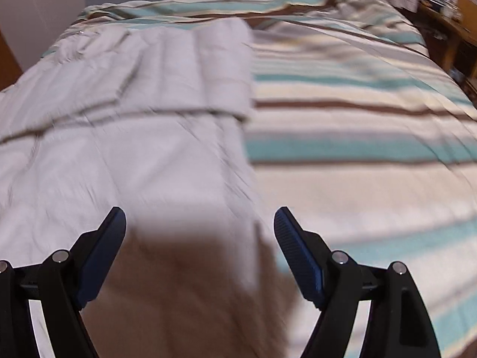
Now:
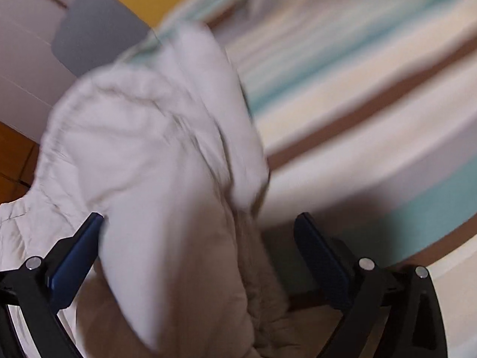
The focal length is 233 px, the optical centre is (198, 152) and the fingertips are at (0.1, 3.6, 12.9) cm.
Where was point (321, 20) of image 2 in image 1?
[307, 56]
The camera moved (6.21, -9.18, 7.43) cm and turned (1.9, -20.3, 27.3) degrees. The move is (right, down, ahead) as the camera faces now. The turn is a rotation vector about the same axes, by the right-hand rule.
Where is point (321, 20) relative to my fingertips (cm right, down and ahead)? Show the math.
Same point in image 1: (307, 56)
Lens distortion: too large to triangulate
Depth by eye: about 15.6 cm
Right of the camera: about 10.6 cm
Down from the camera: about -11.5 cm
Offset = (right, down, depth) - fingertips = (10.6, -11.5, 15.6) - (0.1, 3.6, 12.9) = (10.5, -15.1, 2.7) cm
If I closed now, would that point be between the fingertips? no
